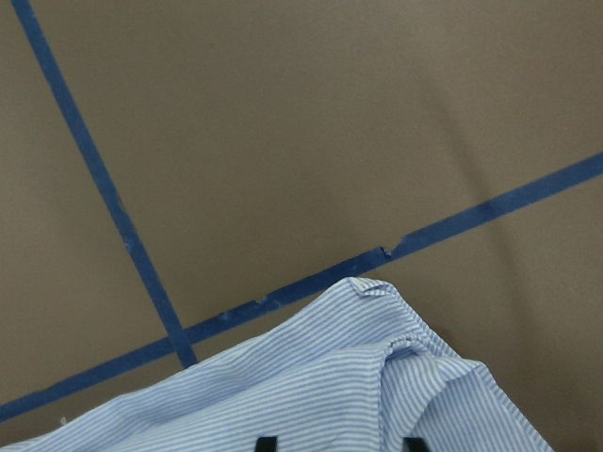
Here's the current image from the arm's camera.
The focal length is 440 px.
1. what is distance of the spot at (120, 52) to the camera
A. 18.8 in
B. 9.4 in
B
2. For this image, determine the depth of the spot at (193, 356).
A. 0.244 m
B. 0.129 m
A
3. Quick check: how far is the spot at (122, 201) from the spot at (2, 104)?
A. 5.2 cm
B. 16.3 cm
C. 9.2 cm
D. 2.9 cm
C
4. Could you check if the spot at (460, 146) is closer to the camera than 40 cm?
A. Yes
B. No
A
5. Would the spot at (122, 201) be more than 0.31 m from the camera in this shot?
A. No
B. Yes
A
